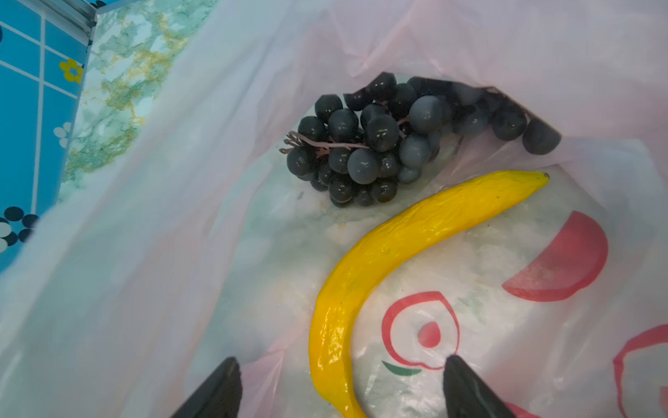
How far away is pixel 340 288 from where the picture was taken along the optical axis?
0.17 meters

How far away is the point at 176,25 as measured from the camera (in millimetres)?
323

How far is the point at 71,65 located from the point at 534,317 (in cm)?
63.3

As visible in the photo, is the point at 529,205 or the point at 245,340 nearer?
the point at 529,205

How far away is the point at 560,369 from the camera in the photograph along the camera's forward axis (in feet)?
0.49

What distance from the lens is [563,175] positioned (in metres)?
0.17

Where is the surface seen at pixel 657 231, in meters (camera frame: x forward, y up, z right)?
(0.148, -0.012, 0.181)

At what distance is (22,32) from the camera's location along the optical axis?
0.38 meters

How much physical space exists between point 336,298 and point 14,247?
0.45 metres

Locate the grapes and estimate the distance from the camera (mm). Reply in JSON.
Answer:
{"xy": [380, 145], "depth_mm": 155}

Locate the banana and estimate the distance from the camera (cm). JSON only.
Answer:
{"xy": [390, 265], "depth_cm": 16.8}

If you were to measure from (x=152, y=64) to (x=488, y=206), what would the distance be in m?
0.38

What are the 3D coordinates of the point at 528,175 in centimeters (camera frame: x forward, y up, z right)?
(15.7, 1.8, 11.3)

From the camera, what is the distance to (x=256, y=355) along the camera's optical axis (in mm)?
212

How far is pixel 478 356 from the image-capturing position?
16.5cm

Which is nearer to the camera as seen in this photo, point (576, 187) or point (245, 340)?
point (576, 187)

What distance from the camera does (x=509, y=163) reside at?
18.0 centimetres

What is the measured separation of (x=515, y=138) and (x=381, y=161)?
0.08m

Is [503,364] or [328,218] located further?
[328,218]
